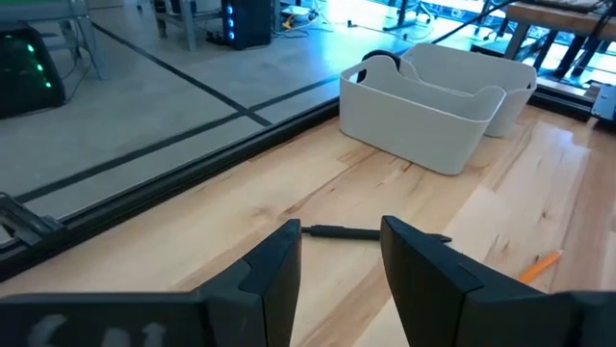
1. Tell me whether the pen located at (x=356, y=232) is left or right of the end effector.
right
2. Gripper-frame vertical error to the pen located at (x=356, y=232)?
9.7 centimeters down
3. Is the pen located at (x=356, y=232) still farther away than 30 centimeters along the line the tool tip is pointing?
no
